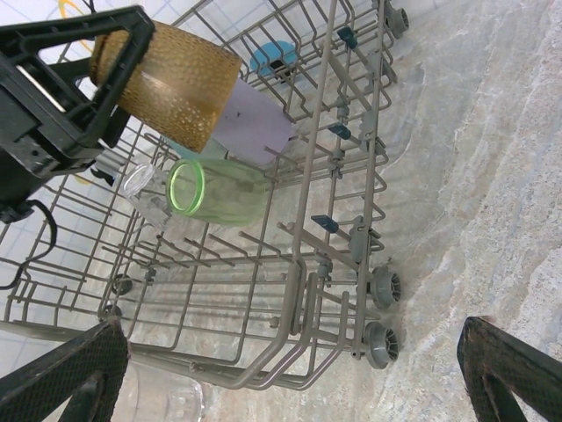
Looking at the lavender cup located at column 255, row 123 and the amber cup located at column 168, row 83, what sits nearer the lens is the amber cup.
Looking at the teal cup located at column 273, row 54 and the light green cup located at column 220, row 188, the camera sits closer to the light green cup.
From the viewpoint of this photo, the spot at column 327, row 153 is 42.2 cm away.
